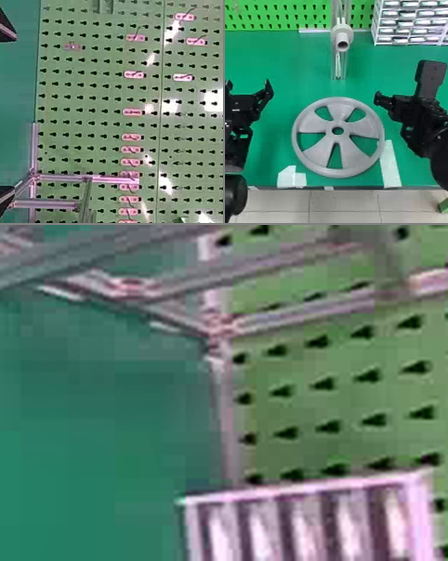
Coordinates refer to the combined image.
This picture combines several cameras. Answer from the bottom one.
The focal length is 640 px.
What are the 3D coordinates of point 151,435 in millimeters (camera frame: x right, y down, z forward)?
(-73, 43, 627)

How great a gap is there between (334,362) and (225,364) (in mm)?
131

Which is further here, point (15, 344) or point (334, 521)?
point (334, 521)

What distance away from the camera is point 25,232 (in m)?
0.449

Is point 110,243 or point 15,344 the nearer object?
point 110,243

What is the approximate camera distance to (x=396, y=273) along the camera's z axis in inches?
24.19

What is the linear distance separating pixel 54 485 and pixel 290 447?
0.375 meters

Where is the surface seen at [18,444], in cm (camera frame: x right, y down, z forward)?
(-14.7, 3.7, 44.1)

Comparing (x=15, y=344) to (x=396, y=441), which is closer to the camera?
(x=15, y=344)

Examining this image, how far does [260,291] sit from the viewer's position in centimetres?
81.1

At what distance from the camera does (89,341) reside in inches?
21.74

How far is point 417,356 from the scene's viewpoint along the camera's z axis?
0.739 meters

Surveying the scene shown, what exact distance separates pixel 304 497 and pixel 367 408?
0.181m

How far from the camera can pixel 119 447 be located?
0.567 m

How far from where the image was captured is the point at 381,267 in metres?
0.586

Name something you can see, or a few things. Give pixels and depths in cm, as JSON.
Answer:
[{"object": "stand", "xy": [151, 232], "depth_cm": 38.6}]

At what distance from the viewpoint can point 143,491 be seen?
591 millimetres

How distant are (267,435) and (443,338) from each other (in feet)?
0.723
